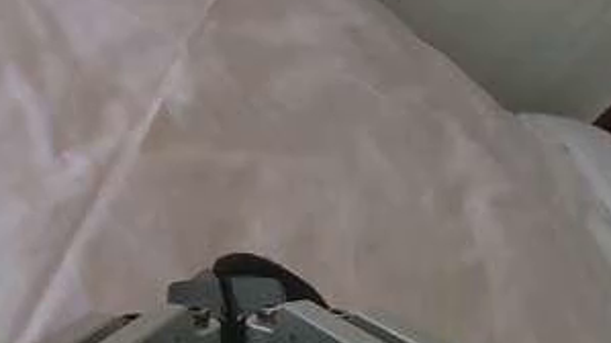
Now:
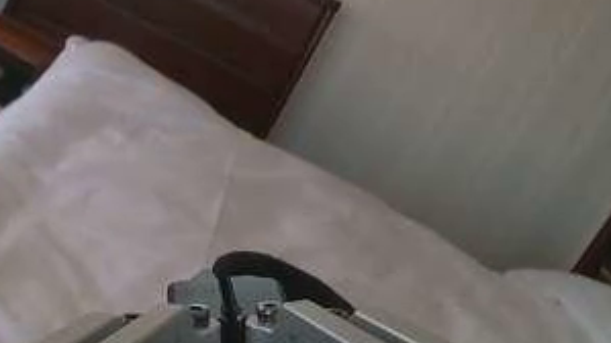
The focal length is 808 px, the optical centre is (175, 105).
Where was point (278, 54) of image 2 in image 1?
out of view
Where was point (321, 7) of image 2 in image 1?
out of view
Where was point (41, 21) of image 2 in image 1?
out of view
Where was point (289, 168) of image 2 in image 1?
out of view
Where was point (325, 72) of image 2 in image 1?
out of view
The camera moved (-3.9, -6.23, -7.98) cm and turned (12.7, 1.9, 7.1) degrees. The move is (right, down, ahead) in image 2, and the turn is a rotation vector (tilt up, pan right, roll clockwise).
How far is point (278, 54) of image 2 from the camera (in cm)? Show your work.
In image 1: out of view, so can't triangulate
Estimated depth: about 299.2 cm
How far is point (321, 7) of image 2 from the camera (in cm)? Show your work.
In image 1: out of view, so can't triangulate
Estimated depth: about 294.0 cm
